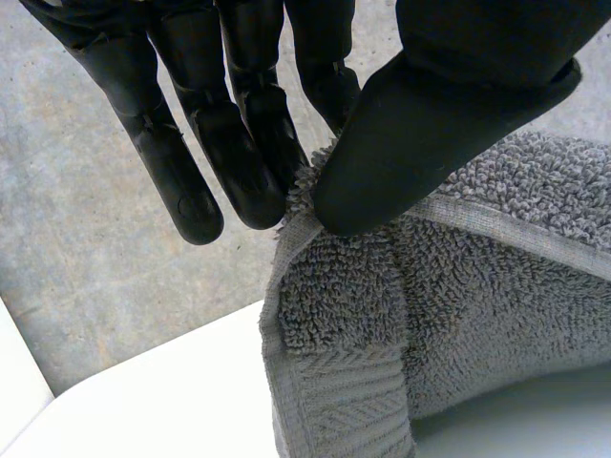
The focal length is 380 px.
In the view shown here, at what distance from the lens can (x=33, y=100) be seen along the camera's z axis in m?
0.564

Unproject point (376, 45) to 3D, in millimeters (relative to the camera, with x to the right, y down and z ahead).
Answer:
(125, -333, 664)

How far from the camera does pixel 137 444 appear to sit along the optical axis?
14.55 inches

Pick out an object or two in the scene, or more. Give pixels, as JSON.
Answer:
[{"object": "woven hem", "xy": [334, 402]}]

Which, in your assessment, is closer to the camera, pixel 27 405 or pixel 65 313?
pixel 27 405

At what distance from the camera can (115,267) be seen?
602 millimetres

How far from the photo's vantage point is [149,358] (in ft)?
1.919

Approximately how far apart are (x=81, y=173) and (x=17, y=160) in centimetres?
9.0

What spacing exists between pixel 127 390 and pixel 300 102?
1.687ft

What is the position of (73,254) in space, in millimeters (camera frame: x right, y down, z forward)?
(-369, 35, 588)

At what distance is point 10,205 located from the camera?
56.7cm

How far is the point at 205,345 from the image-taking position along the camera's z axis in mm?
554

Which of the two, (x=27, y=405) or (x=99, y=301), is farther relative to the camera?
(x=99, y=301)

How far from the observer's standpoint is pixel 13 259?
0.573 meters

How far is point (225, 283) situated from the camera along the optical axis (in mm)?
638

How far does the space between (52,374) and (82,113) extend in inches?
16.38

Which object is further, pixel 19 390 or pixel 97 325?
pixel 97 325

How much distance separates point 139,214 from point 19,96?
24.3 centimetres
